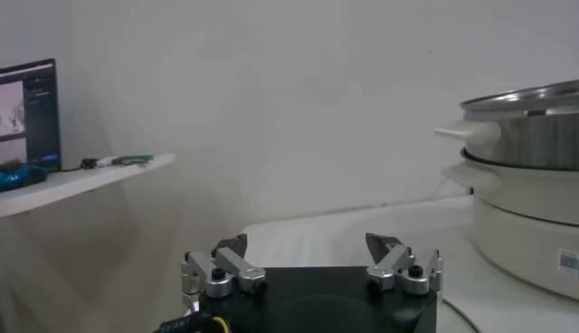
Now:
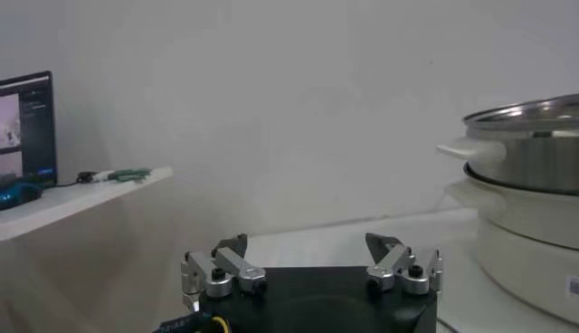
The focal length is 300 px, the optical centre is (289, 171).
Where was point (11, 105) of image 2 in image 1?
[15, 92]
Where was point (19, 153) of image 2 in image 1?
[23, 139]
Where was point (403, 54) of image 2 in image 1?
[403, 43]
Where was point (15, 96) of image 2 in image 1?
[19, 83]
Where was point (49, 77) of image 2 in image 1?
[53, 65]
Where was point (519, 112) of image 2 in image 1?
[516, 98]
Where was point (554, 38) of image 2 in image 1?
[552, 27]
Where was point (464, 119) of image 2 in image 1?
[462, 104]
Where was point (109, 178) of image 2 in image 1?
[112, 163]
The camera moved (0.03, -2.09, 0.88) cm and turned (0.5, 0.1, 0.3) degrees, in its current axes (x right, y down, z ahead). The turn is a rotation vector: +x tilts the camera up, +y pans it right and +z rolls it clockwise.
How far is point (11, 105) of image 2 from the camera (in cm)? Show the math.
Match in image 1: (15, 92)
Lens distortion: small
Without the rotation = (15, 92) rotated by (-0.5, -0.1, -0.3) degrees = (14, 96)
Disparity in y = 96 - 105 = -9 px, too small to triangulate
Depth ≈ 63.8 cm
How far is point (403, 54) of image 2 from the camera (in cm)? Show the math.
Match in image 1: (403, 43)
Lens distortion: small
Without the rotation = (403, 43) rotated by (-0.5, -0.1, -0.3) degrees = (401, 46)
Disparity in y = 46 - 54 = -8 px, too small to triangulate
Depth ≈ 62.3 cm
